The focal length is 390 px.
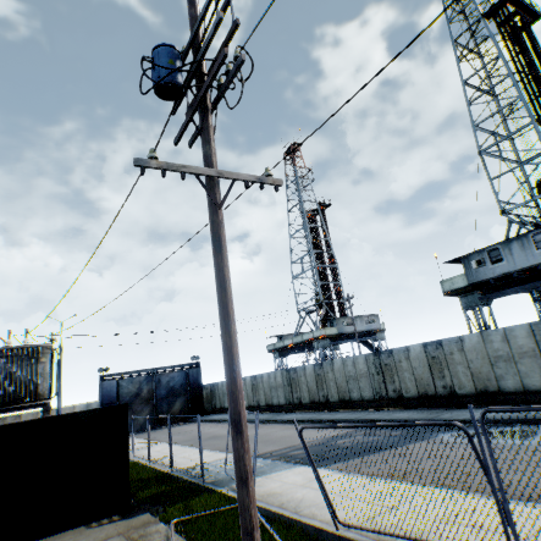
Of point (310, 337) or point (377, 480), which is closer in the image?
point (377, 480)

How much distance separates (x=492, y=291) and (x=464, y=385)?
25.1 ft

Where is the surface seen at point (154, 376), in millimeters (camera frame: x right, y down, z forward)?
(-13117, 11921, 46881)

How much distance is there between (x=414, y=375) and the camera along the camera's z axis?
22.9 meters

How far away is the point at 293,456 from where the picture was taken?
675 inches

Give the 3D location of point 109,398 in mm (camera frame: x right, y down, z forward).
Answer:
(-16958, 13374, 44000)

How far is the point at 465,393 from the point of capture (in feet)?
66.0

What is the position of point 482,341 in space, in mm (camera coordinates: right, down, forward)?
(10564, 3458, 19206)

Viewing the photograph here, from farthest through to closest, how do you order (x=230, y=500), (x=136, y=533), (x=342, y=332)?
(x=342, y=332) > (x=230, y=500) > (x=136, y=533)

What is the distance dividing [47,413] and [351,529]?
1702 centimetres

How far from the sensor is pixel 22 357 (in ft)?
67.9

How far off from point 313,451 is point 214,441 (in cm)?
1071

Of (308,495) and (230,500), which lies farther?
(230,500)

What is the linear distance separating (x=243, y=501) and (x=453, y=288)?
75.5 ft

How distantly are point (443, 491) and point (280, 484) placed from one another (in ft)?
16.6

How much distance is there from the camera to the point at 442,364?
21232mm

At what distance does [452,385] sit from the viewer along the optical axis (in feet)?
68.2

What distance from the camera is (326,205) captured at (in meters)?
56.7

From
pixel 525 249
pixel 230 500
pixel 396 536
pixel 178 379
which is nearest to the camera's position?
pixel 396 536

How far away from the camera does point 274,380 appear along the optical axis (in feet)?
120

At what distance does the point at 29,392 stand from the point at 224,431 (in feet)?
47.0

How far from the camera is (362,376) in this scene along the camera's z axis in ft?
87.4

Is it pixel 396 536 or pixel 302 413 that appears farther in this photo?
pixel 302 413
